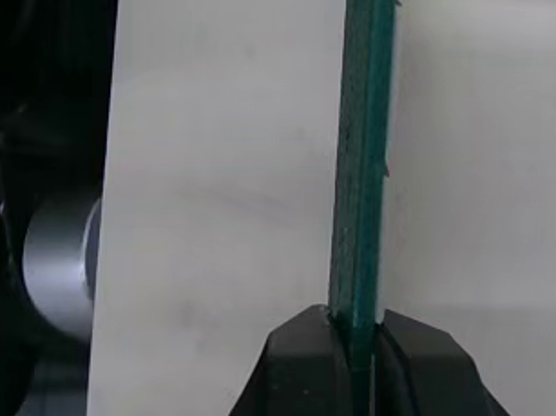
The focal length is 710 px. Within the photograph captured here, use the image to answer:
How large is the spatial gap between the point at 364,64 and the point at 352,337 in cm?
3.4

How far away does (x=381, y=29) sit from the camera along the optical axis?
3.38 inches

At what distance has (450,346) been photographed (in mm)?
78

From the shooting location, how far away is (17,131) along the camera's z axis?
357 mm

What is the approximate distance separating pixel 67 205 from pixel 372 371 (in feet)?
1.058

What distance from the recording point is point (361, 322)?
0.270ft

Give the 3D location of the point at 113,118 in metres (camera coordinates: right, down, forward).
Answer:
(-0.057, -0.031, 0.252)

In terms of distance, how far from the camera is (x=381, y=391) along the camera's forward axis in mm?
76

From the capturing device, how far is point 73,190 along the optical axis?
0.385 m

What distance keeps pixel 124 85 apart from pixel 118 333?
0.087m

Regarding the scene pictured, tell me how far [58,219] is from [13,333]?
0.314ft

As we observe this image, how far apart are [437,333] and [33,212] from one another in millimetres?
337

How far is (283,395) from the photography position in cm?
6.8

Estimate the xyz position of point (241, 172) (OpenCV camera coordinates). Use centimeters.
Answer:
(-1.2, -1.1, 23.7)

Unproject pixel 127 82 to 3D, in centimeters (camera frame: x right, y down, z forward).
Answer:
(-5.3, -4.4, 25.5)

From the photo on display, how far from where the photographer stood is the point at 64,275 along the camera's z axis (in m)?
0.367

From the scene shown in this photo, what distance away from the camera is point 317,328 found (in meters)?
0.082
